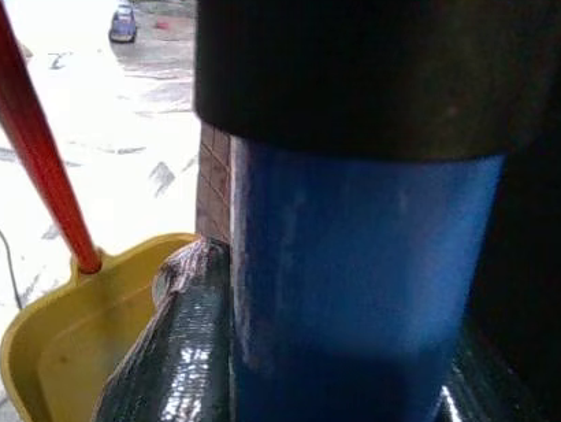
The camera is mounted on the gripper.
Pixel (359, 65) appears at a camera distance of 55 millimeters.
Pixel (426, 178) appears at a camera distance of 59 millimeters.
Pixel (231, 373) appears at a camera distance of 60 millimeters.
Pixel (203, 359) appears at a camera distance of 62 millimeters.
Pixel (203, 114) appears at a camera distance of 66 millimeters.
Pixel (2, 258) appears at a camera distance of 1204 millimeters.
